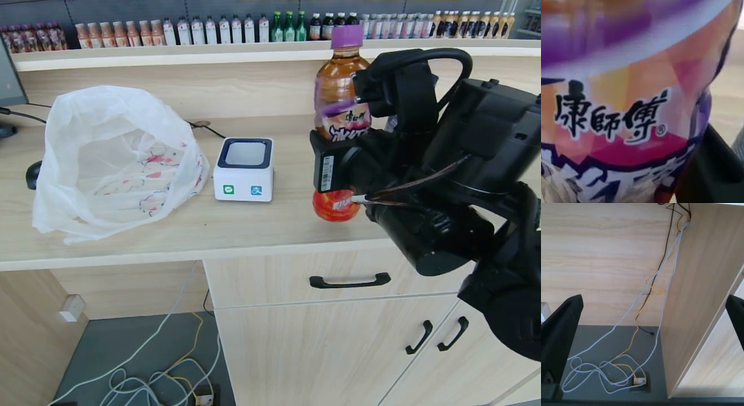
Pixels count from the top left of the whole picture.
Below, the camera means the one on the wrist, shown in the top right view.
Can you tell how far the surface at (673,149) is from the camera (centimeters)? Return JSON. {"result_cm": 8.2}
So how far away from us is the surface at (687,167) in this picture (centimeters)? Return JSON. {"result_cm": 9.8}
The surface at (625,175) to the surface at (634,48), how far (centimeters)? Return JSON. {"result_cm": 3.5}
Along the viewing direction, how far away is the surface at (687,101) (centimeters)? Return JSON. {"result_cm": 7.6}
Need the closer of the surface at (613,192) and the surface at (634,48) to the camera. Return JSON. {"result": "surface at (634,48)"}
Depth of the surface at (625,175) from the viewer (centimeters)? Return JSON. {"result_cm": 8.0}
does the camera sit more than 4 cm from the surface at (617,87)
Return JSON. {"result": true}
